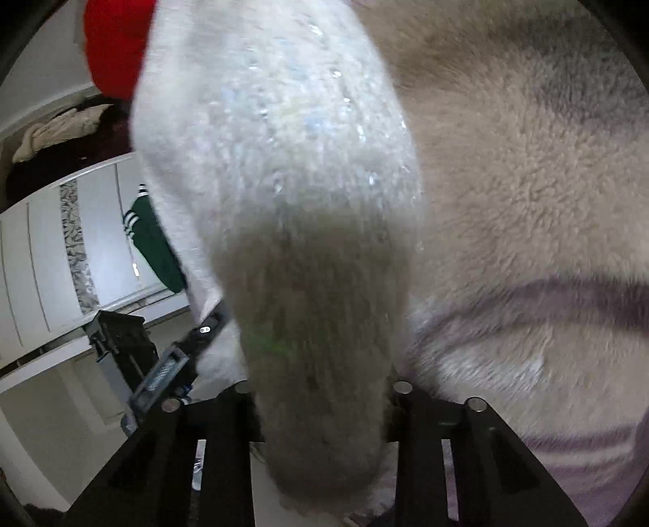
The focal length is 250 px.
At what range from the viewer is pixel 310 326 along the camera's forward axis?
0.072 m

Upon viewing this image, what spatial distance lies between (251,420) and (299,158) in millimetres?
88

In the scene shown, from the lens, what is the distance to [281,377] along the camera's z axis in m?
0.074

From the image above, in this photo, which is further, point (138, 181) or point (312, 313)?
point (138, 181)

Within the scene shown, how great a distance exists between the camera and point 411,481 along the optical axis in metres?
0.042

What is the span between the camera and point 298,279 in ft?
0.232

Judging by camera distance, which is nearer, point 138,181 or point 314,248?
point 314,248

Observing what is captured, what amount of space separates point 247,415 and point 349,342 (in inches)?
1.85

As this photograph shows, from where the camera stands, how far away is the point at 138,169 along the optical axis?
108.7cm

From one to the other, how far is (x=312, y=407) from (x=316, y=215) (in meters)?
0.059

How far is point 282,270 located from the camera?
2.80 inches

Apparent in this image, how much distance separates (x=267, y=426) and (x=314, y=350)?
0.034 meters

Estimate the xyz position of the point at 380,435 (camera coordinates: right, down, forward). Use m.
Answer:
(0.020, 0.055, 0.072)

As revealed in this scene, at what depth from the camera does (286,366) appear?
0.240 ft

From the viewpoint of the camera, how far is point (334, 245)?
69mm

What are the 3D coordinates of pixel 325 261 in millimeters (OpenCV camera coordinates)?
(1, -4, 70)
